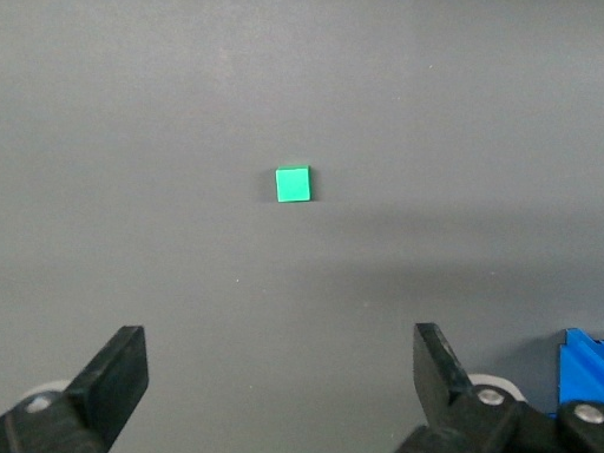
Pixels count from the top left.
Query: How much more forward travel do the fingers need to be level with the green cube at pixel x=291, y=179? Measure in mm. Tell me briefly.
Result: 361 mm or so.
Query: Give the up/down error between the gripper's forward axis and the green cube at pixel x=291, y=179, measured in the wrist camera view. Measure in mm. Tell me briefly.
Result: Moving 33 mm up aligns it.
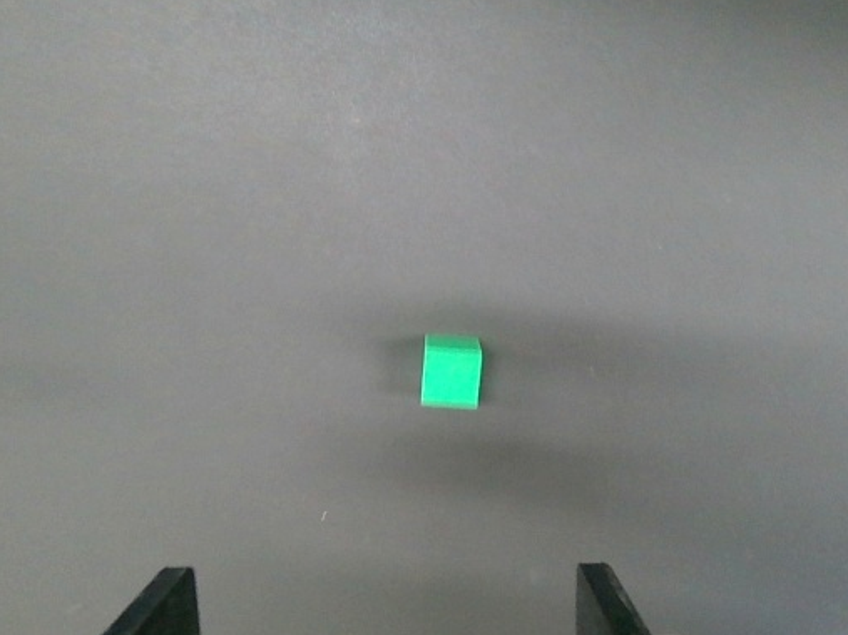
Query: How much more forward travel do the fingers need to be level with the green cube at pixel x=452, y=356? Measure in mm. Tell me briefly.
Result: 237 mm or so.
Query: Give the up/down error between the gripper's forward axis and the green cube at pixel x=452, y=356, measured in the wrist camera view. Measure in mm. Tell me briefly.
Result: Moving 46 mm up aligns it.
